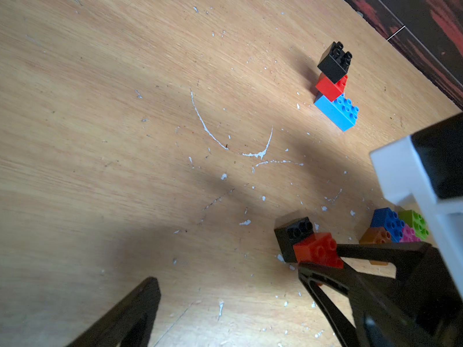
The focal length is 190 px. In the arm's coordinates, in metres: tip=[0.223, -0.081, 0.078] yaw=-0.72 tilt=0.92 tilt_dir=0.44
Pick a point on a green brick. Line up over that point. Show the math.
Green brick: at (421, 232)
Where the gripper would land: (206, 272)
Error right in the picture ~ 0.304 m
Error up in the picture ~ 0.038 m
Picture right, in the arm's axes = (cos(yaw), sin(yaw)) = (cos(-0.72), sin(-0.72)) = (0.752, -0.659)
Picture up, in the arm's axes = (-sin(yaw), cos(yaw)) = (0.659, 0.752)
Move = error right * picture right + error up * picture up = 0.304 * (0.752, -0.659) + 0.038 * (0.659, 0.752) = (0.254, -0.172) m
Goal = tip + move = (0.223, -0.081) + (0.254, -0.172) = (0.477, -0.253) m
Distance to move = sqrt(0.254**2 + (-0.172)**2) = 0.307 m
Lined up before moving (within 0.02 m)? 0.307 >= 0.02, so no
